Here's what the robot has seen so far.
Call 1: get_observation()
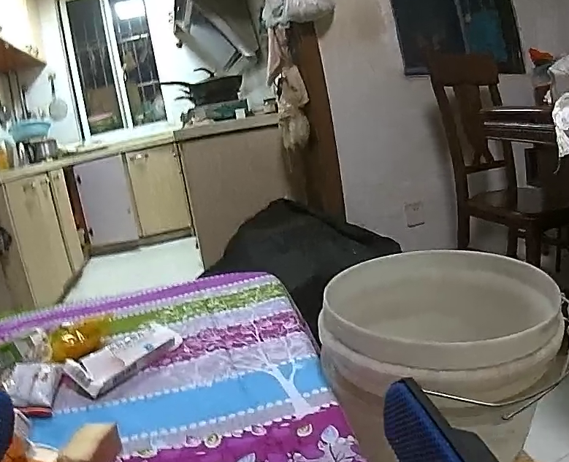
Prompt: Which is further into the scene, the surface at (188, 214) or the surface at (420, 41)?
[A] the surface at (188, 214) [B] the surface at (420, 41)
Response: A

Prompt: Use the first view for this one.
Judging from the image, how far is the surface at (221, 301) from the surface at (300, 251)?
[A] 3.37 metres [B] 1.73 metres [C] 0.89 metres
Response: C

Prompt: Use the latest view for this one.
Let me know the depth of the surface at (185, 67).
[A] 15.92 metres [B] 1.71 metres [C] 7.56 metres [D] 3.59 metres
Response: D

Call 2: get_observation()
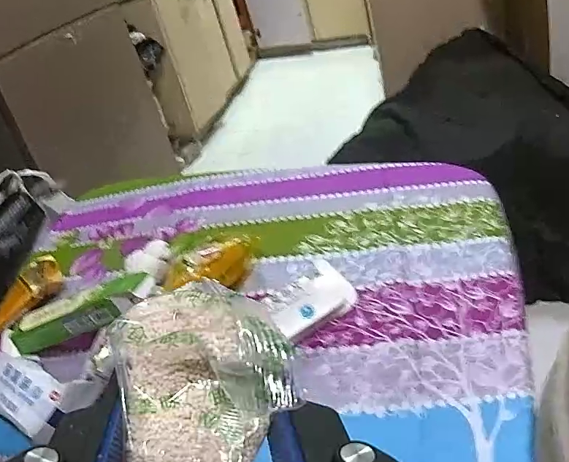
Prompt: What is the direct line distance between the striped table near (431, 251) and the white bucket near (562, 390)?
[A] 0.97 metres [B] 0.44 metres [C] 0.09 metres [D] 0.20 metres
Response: D

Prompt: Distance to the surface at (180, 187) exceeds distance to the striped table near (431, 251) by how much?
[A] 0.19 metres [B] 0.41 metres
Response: A

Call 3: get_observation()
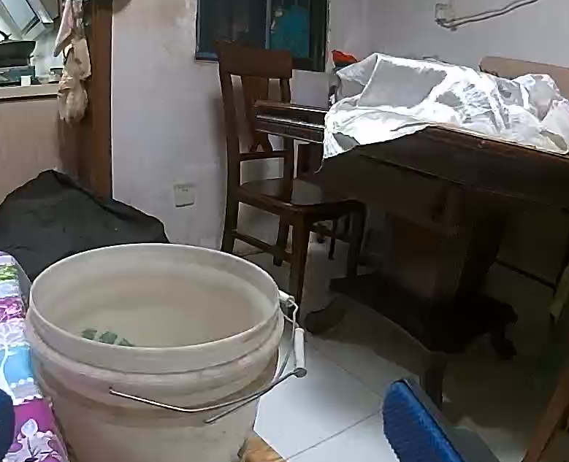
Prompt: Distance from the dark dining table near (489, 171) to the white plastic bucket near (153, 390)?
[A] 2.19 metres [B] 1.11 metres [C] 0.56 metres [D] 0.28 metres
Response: C

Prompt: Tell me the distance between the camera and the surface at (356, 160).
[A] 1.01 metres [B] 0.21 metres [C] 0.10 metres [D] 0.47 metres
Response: A

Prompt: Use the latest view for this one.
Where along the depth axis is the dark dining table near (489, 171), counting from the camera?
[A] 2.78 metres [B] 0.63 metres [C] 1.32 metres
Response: B

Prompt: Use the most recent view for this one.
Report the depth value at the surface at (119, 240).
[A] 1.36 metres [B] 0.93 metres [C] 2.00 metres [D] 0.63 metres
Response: A

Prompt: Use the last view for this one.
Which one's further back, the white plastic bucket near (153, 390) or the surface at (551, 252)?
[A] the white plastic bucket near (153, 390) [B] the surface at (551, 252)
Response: B

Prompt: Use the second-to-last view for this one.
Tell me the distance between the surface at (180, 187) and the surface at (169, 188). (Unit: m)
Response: 0.02 metres

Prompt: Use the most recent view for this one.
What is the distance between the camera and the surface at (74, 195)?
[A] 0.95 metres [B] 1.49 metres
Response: B

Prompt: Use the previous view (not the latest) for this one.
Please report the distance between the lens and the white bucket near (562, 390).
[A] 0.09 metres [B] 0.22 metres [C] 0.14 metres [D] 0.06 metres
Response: B

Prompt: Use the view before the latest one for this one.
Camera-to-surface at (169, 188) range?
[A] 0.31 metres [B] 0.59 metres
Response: B

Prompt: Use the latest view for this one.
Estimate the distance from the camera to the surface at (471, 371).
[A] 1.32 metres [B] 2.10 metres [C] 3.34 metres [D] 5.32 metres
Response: A

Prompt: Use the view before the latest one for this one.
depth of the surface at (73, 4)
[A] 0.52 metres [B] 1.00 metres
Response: B

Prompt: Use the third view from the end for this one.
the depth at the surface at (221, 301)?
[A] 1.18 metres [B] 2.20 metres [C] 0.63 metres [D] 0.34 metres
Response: C

